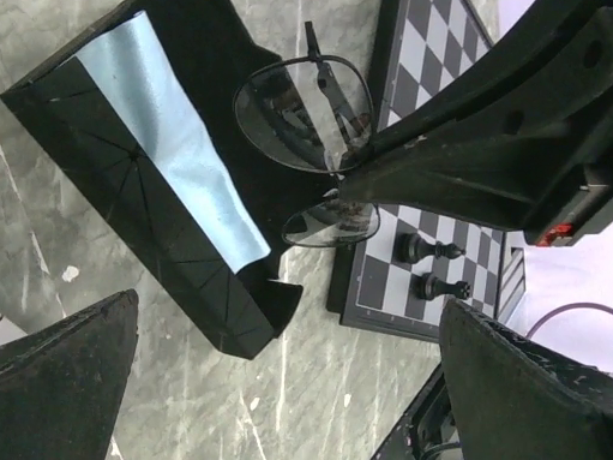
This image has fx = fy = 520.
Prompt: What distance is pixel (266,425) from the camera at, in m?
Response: About 0.315 m from the camera.

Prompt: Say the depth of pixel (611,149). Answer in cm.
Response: About 17.6 cm.

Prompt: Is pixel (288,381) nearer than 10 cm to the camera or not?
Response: no

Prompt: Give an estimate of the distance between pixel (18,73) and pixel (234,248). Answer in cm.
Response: Roughly 12.2 cm in a straight line.

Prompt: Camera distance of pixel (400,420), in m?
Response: 0.465 m or so.

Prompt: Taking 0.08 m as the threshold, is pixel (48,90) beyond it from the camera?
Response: yes

